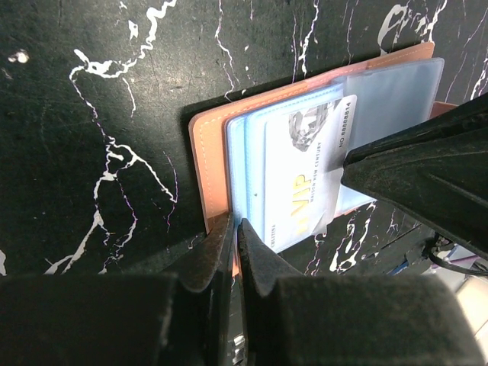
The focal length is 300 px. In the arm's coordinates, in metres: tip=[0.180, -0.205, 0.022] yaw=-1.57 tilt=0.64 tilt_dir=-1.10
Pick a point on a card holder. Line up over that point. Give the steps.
Card holder: at (202, 153)
Spot straight below the gripper: (226, 214)
Error right in the picture ≈ -0.013 m
Error up in the picture ≈ 0.041 m
Picture right, in the arm's axes = (cos(yaw), sin(yaw)) = (cos(-1.57), sin(-1.57)) = (0.001, -1.000)
Picture up, in the arm's axes = (-sin(yaw), cos(yaw)) = (1.000, 0.001)
Move = error right * picture right + error up * picture up = -0.013 * (0.001, -1.000) + 0.041 * (1.000, 0.001) = (0.041, 0.013) m
New position = tip + move = (0.180, -0.205) + (0.041, 0.013) = (0.221, -0.192) m
Length of the move = sqrt(0.041^2 + 0.013^2) = 0.043 m
Lined up to begin with (within 0.02 m)? 0.043 >= 0.02, so no
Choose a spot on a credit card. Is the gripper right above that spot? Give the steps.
Credit card: at (297, 171)
Spot straight below the gripper: (226, 214)
Error right in the picture ≈ 0.035 m
Error up in the picture ≈ 0.021 m
Picture right, in the arm's axes = (cos(yaw), sin(yaw)) = (cos(-1.57), sin(-1.57)) = (0.001, -1.000)
Picture up, in the arm's axes = (-sin(yaw), cos(yaw)) = (1.000, 0.001)
Move = error right * picture right + error up * picture up = 0.035 * (0.001, -1.000) + 0.021 * (1.000, 0.001) = (0.021, -0.035) m
New position = tip + move = (0.180, -0.205) + (0.021, -0.035) = (0.201, -0.240) m
Length of the move = sqrt(0.021^2 + (-0.035)^2) = 0.041 m
Lined up (within 0.02 m)? 0.041 >= 0.02, so no
